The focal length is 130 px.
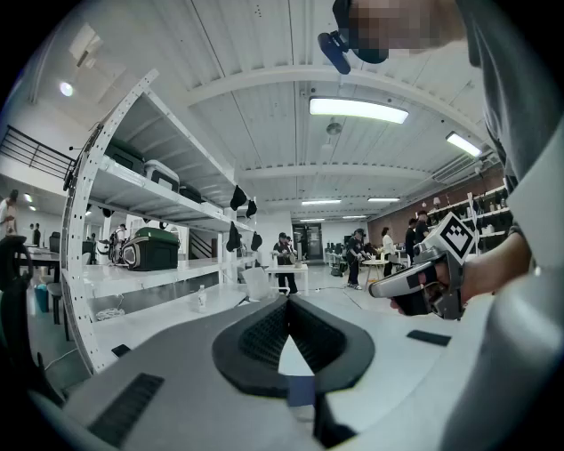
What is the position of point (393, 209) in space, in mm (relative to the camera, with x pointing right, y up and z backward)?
(4627, 680, -4548)

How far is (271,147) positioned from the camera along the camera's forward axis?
222.9 cm

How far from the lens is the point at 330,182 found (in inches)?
138.76

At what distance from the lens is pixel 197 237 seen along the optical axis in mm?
4885

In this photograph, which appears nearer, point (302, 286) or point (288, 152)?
point (288, 152)

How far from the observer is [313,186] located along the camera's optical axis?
3751 millimetres

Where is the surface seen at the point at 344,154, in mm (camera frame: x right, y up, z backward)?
(1260, 1447, -2363)

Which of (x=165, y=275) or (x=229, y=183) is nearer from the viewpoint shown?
(x=165, y=275)

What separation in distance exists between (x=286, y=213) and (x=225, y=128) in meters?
4.150

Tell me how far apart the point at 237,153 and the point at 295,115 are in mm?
1321

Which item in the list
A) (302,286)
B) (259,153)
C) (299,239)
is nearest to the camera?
(259,153)

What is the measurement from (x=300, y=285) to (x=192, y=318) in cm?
338.7

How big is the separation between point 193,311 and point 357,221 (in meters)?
6.108

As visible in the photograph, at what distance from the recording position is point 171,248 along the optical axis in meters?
0.694

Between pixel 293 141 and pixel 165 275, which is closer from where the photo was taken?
pixel 165 275

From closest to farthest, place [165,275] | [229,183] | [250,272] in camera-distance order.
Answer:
[165,275] < [229,183] < [250,272]

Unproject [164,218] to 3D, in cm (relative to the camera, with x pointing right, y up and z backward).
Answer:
(-112.8, 7.1, -104.2)

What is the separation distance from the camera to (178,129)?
0.577m

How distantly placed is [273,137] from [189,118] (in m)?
1.290

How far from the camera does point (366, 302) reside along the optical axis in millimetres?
2054

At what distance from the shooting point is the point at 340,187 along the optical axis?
3.793m

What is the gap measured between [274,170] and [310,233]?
3.314 meters

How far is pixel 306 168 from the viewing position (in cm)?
277.4
